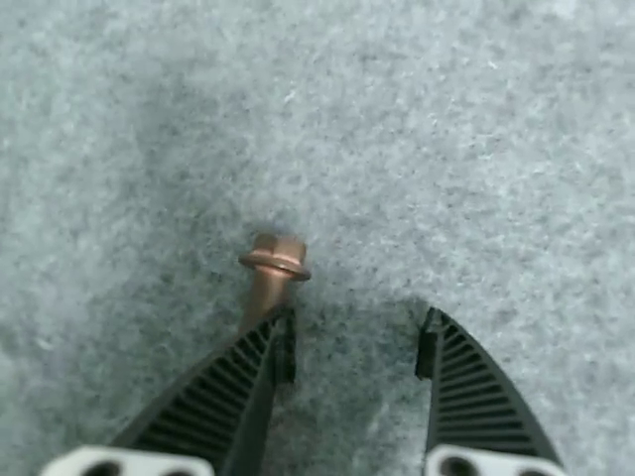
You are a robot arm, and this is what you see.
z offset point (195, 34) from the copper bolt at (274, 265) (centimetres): 4.6
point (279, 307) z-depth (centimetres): 12.3
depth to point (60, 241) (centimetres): 14.4
